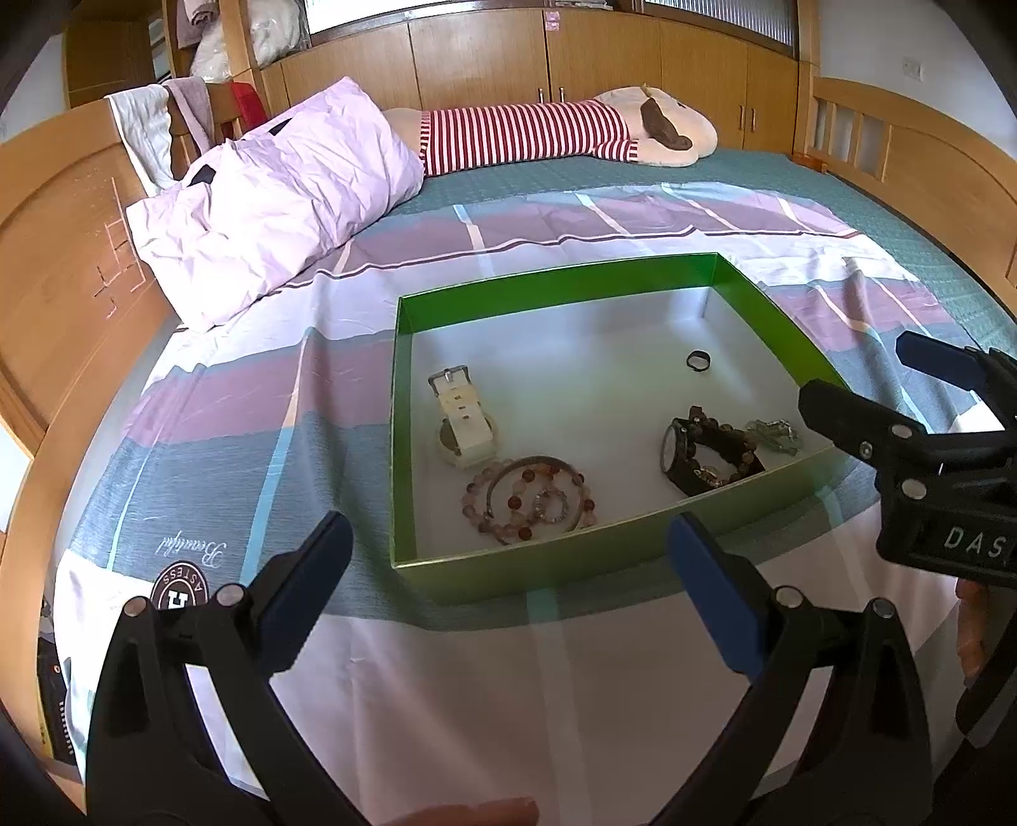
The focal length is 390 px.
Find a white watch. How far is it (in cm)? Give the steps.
Pixel: (463, 419)
Edge pixels: (440, 371), (479, 464)
Apparent span = √((479 - 440)² + (464 - 371)²) = 101 px
True span ≈ 6.0 cm
Distance = focal length × true span / apparent span = 390 × 6.0 / 101 = 23.2 cm
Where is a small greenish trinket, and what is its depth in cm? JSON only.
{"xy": [771, 436], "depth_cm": 23.5}
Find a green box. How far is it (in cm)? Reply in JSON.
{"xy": [560, 279], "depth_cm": 29.0}
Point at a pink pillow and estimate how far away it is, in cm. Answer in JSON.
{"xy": [274, 197], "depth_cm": 43.8}
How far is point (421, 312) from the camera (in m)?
0.290
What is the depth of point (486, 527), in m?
0.222
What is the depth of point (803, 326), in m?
0.320
